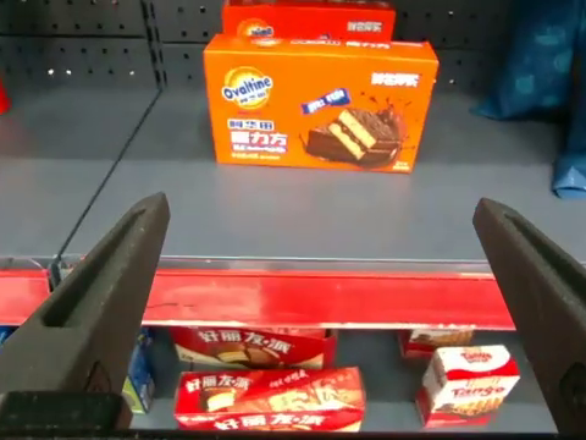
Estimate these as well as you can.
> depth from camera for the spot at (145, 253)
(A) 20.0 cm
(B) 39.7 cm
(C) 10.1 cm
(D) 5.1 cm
(C)
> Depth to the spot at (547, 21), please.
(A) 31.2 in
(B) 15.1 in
(B)
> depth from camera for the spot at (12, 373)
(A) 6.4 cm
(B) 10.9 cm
(A)
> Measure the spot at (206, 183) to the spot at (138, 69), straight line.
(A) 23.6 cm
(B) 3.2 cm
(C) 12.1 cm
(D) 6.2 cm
(A)
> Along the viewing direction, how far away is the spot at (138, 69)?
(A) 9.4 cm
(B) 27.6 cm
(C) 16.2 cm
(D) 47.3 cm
(D)
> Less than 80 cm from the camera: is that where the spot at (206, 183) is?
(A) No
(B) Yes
(B)
